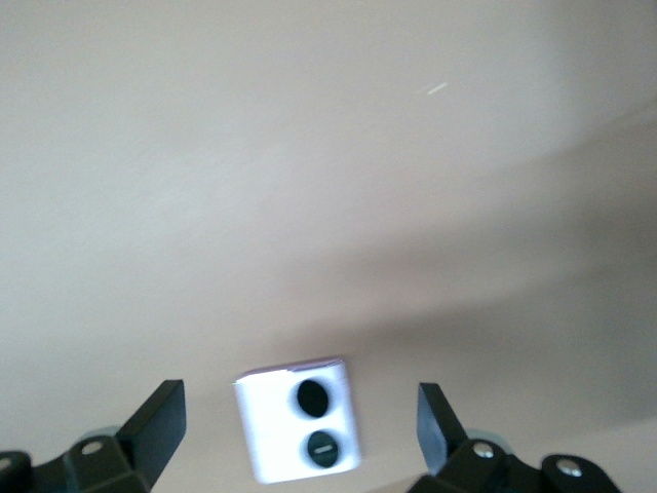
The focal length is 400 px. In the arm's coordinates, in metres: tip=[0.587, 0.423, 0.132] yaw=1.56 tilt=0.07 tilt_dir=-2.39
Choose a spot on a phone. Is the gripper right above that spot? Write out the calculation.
Phone: pixel (298, 430)
Spot straight below the gripper: (323, 315)
Error right in the image: about -0.019 m
Error up in the image: about -0.085 m
Image right, in the arm's axes = (cos(yaw), sin(yaw)) = (cos(1.56), sin(1.56)) = (0.011, 1.000)
Image up, in the arm's axes = (-sin(yaw), cos(yaw)) = (-1.000, 0.011)
Move = error right * image right + error up * image up = -0.019 * (0.011, 1.000) + (-0.085) * (-1.000, 0.011) = (0.085, -0.020) m
New position = tip + move = (0.587, 0.423) + (0.085, -0.020) = (0.672, 0.403) m
Length of the move = sqrt(0.085^2 + (-0.020)^2) = 0.087 m
Lined up (within 0.02 m)? 0.087 >= 0.02, so no
